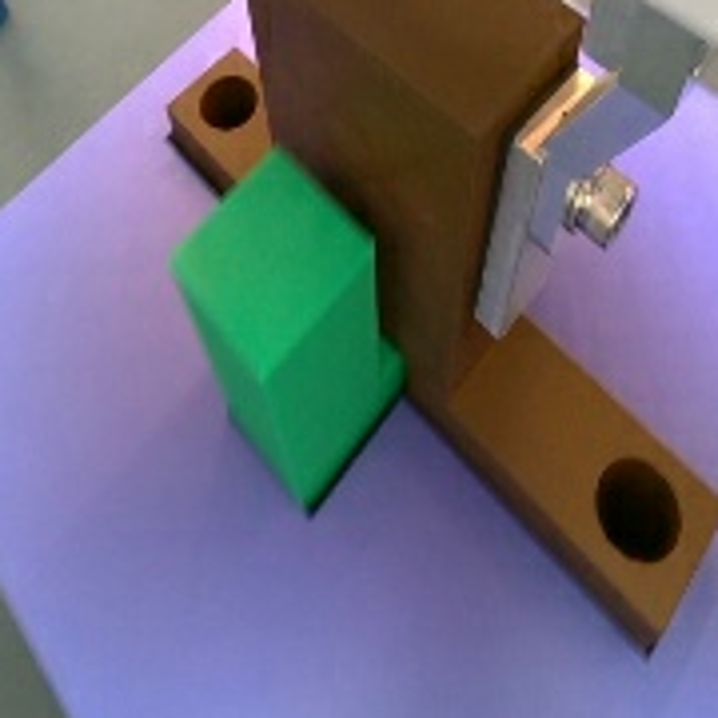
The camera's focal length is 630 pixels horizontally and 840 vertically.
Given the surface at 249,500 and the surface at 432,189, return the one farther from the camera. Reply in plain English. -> Comparing how far the surface at 249,500 and the surface at 432,189 are from the camera, the farther is the surface at 249,500.
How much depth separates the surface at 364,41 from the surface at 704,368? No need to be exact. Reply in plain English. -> Along the optical axis, the surface at 704,368 is offset behind the surface at 364,41 by 54 mm.
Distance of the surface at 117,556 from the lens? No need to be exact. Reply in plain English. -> The estimated depth of the surface at 117,556 from the camera is 160 mm.
